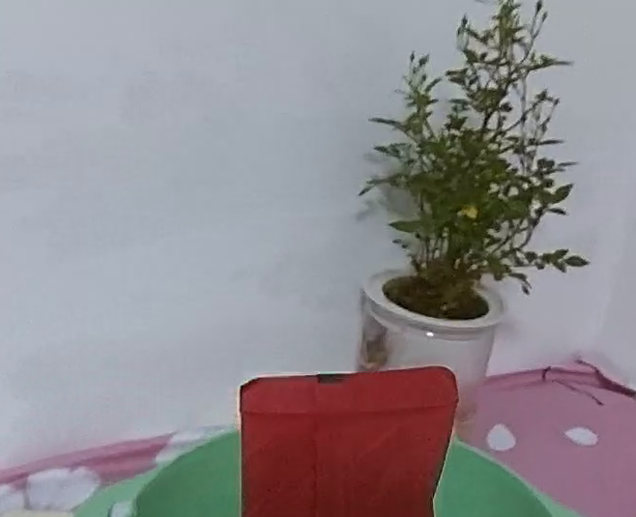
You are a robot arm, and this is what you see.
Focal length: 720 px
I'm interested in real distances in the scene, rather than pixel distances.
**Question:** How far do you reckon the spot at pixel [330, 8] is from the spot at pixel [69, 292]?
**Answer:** 0.241 m

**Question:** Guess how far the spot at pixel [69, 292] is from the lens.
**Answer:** 0.430 m

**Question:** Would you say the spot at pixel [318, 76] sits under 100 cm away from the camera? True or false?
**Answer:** true

